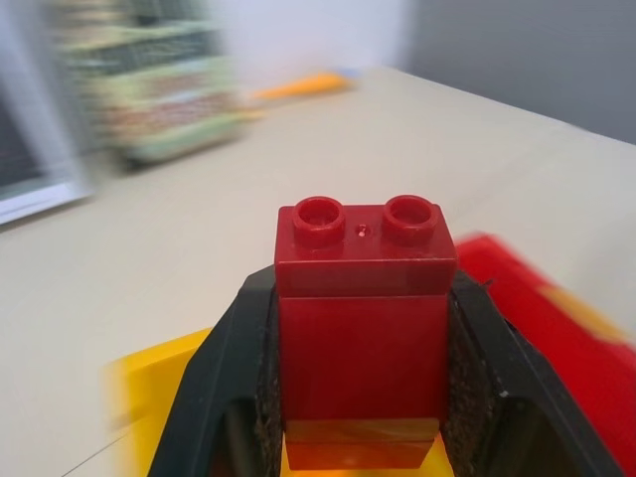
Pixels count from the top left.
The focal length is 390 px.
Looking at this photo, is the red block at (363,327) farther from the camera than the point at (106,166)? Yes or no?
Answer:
No
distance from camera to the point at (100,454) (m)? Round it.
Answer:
About 0.23 metres
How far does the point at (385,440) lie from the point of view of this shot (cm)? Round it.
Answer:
About 8 centimetres
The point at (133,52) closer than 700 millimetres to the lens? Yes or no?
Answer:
Yes
